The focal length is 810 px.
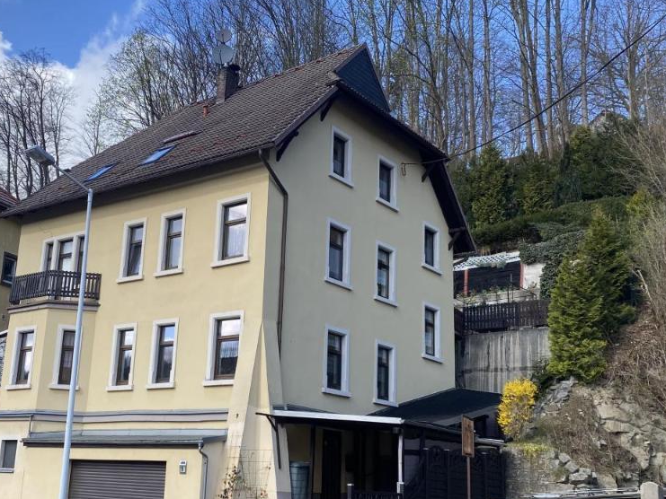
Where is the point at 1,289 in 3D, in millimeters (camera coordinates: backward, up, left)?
(-34919, -1758, 14808)

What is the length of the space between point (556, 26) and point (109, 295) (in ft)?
101

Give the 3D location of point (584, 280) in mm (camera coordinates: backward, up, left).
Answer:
(-25111, -956, -7495)

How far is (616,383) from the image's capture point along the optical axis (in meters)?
23.6

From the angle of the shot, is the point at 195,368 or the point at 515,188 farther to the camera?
the point at 515,188

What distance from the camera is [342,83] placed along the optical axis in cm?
2429

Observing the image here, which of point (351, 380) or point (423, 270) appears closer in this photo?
point (351, 380)

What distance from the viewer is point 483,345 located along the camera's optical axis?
28.6 meters

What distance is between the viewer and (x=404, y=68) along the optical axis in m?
46.3

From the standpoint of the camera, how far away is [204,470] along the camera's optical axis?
61.4ft

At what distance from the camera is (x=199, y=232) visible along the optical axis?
2277cm

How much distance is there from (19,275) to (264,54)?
78.4ft

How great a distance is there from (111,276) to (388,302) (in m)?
8.64

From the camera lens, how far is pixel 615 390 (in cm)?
2337

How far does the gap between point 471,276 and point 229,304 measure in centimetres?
1487

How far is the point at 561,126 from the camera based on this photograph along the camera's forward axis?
147 feet

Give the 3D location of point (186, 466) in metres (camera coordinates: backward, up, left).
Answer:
(-19.08, -5.24, 3.53)

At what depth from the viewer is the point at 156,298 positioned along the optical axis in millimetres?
23006

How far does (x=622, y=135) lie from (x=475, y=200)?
7637 mm

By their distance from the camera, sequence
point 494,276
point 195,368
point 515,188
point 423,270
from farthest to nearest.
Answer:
1. point 515,188
2. point 494,276
3. point 423,270
4. point 195,368

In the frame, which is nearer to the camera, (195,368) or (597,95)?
(195,368)

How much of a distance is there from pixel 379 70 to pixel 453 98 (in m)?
4.80

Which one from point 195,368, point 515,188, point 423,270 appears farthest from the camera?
point 515,188
